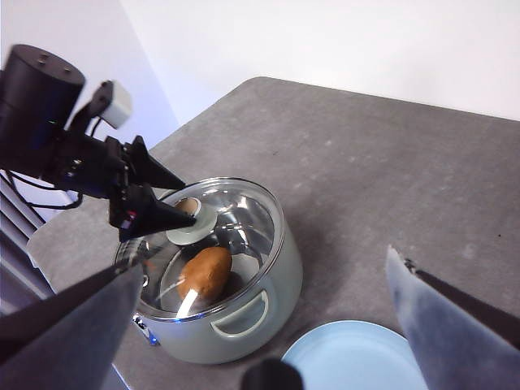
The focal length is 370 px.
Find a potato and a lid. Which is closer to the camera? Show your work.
Potato: at (205, 272), depth ≈ 49.3 cm
Lid: at (240, 214), depth ≈ 58.0 cm
Compare the depths: 49.3 < 58.0
Closer to the camera: potato
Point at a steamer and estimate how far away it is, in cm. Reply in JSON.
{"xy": [244, 326], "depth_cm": 43.5}
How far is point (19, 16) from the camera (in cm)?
116.5
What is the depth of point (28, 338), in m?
0.075
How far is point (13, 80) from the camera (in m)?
0.305
